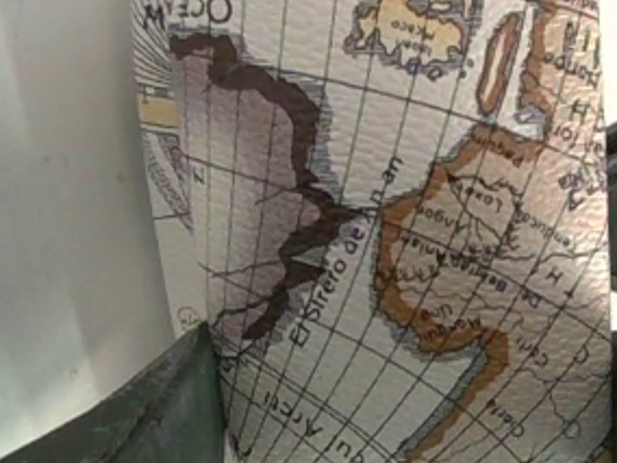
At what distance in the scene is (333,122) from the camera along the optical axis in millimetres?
121

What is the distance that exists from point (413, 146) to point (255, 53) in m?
0.023

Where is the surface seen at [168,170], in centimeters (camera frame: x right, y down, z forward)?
(-1.9, -0.9, 13.8)

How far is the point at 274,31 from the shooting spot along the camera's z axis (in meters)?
0.121

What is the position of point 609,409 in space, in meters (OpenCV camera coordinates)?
(0.044, 0.026, 0.132)

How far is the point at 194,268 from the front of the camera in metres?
0.141

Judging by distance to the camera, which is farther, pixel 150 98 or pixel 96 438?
pixel 150 98

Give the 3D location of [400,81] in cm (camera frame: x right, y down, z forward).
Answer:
(1.2, -1.9, 11.9)

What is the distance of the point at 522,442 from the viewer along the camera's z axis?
13.0cm

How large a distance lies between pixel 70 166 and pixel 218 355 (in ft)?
0.132

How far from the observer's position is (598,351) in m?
0.129

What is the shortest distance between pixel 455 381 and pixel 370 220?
0.085 ft

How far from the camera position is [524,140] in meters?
0.120

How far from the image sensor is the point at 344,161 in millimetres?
122

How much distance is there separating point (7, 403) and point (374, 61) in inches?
2.97

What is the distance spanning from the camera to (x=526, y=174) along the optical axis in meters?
0.121

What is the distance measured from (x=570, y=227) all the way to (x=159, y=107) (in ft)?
0.193

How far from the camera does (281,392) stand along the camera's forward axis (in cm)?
13.3

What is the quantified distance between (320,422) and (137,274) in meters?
0.050
